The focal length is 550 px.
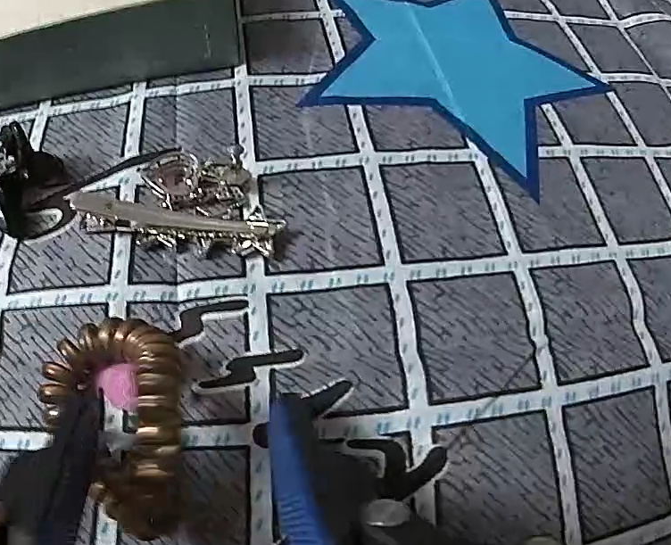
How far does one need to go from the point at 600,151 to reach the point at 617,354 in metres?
0.082

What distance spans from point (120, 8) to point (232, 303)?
0.356 feet

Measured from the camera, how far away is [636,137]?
196 millimetres

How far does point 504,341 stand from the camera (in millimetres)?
147

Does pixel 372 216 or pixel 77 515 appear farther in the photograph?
pixel 372 216

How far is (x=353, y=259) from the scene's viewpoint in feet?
0.514

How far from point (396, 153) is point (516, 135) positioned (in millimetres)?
48

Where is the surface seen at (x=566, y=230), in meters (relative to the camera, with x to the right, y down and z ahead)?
(0.076, -0.013, 0.168)

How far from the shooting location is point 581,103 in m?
0.202

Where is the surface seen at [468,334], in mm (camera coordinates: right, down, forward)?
(37, 16, 147)

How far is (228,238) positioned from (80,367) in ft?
0.182

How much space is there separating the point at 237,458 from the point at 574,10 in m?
0.258

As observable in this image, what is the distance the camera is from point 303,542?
8.4 cm

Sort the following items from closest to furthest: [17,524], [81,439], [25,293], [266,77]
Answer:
1. [17,524]
2. [81,439]
3. [25,293]
4. [266,77]

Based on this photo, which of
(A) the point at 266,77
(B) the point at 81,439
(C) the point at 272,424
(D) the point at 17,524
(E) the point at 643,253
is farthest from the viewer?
(A) the point at 266,77

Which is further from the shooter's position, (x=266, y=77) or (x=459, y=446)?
(x=266, y=77)

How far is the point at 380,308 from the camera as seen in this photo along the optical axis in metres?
0.149

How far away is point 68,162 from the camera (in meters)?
0.172

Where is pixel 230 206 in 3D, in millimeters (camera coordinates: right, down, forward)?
(-31, -20, 163)

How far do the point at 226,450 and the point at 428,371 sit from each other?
0.180ft

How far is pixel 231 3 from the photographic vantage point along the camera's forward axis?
0.173 meters

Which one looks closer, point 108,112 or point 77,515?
point 77,515

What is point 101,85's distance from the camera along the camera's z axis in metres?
0.188
